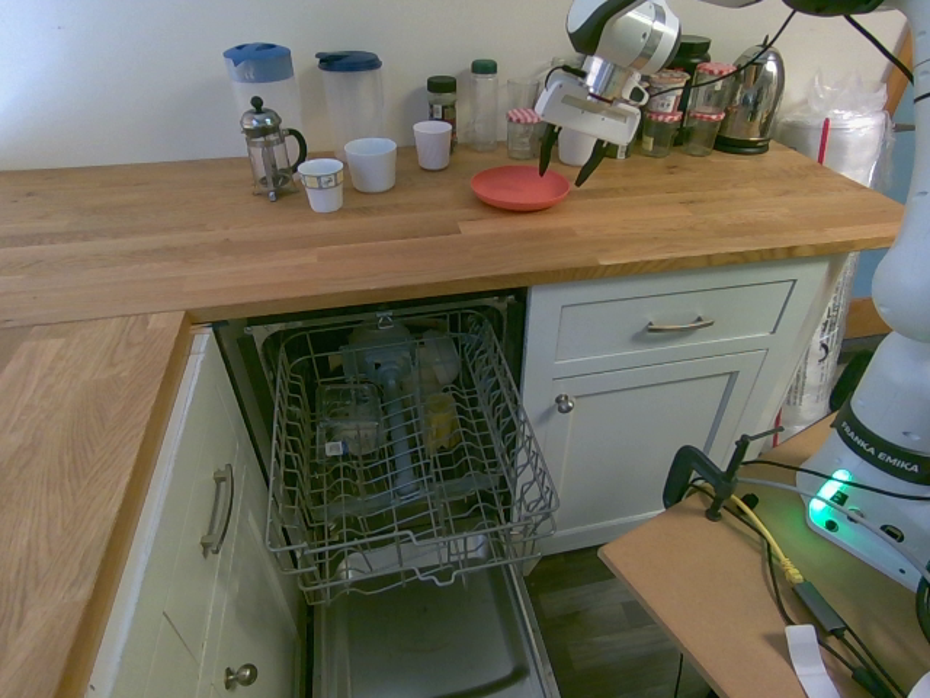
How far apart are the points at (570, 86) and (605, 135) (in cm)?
12.1
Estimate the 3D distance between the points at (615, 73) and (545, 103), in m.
0.12
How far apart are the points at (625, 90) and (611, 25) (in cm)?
18.2
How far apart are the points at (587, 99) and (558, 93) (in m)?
0.06
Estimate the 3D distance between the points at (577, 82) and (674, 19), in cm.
18.5
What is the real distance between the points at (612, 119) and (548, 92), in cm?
13.9
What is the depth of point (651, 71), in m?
0.92
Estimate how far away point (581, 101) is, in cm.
102.2
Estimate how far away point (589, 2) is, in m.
0.84
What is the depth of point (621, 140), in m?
1.08
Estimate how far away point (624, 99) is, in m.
1.02
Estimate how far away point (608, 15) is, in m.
0.82
